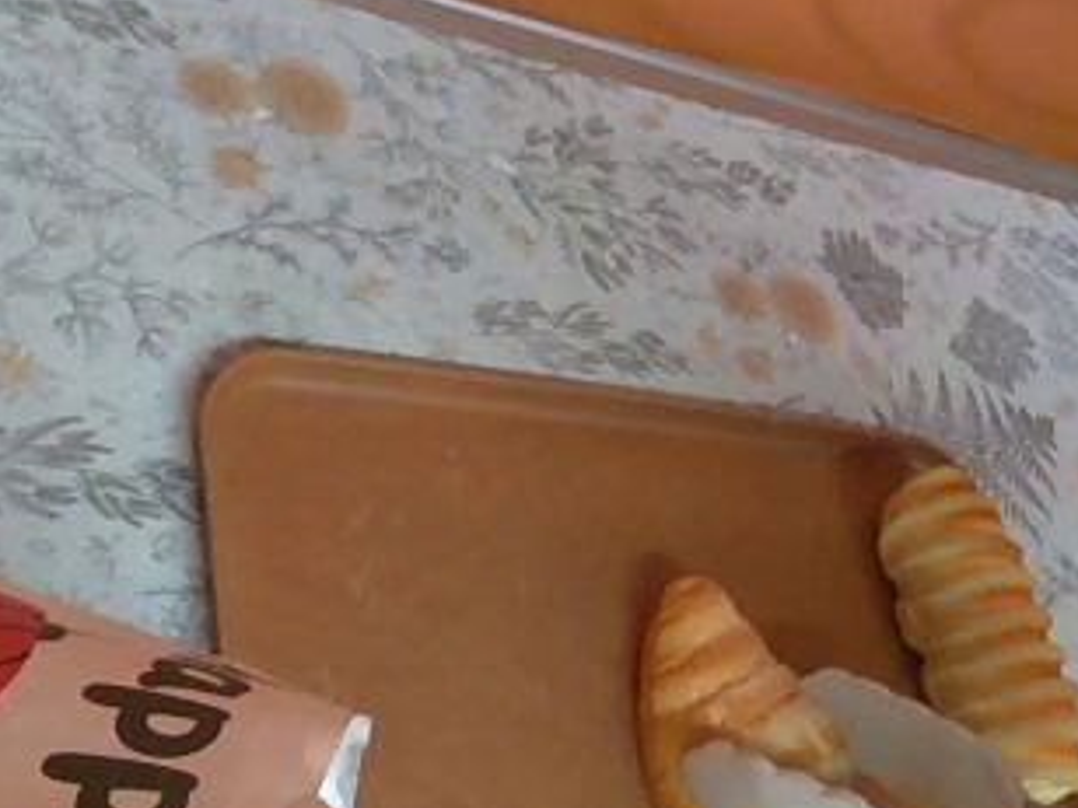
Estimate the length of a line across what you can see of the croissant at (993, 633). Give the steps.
True span ~ 5.5 cm
Endpoints: (920, 663), (1044, 614)
Span in the image = sqrt((1044 - 920)**2 + (663 - 614)**2) = 133 px
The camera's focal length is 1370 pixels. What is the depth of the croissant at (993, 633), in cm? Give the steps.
Depth = focal length * true span / span in the image = 1370 * 5.5 / 133 = 56.7 cm
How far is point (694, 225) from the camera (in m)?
0.65
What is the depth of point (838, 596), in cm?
56.8
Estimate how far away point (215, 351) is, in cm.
47.8
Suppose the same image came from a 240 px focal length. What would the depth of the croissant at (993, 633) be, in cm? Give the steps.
Depth = focal length * true span / span in the image = 240 * 5.5 / 133 = 9.9 cm
